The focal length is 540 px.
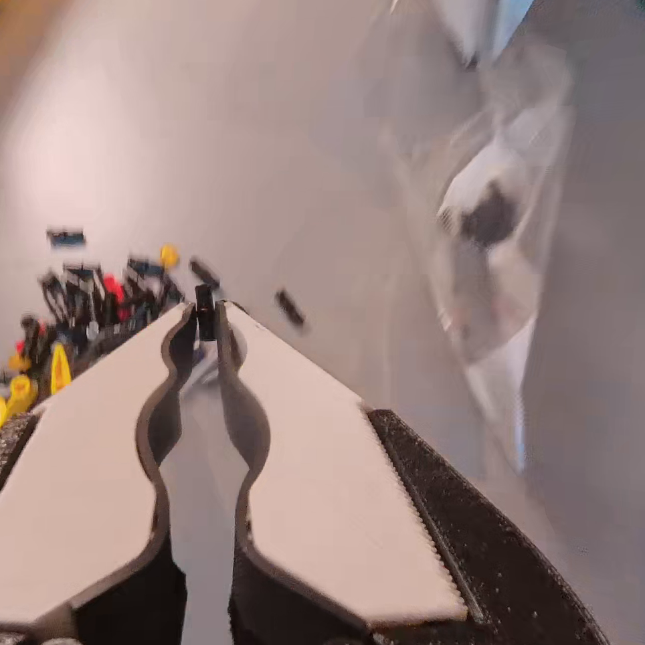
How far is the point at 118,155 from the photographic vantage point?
24.9 cm

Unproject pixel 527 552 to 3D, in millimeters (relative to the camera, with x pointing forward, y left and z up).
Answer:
(77, -26, -31)

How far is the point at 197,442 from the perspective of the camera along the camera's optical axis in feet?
0.65

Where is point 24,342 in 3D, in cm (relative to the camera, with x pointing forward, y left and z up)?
(19.7, 12.1, -0.8)

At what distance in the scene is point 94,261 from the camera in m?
0.23

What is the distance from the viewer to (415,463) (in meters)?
0.09

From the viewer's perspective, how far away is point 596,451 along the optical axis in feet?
0.72

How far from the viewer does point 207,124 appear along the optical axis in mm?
262

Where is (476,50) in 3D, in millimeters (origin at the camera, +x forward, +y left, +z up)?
(203, -47, 90)

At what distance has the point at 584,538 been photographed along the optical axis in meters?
0.21

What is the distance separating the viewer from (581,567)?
0.20 meters

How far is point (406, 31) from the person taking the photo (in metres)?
0.30
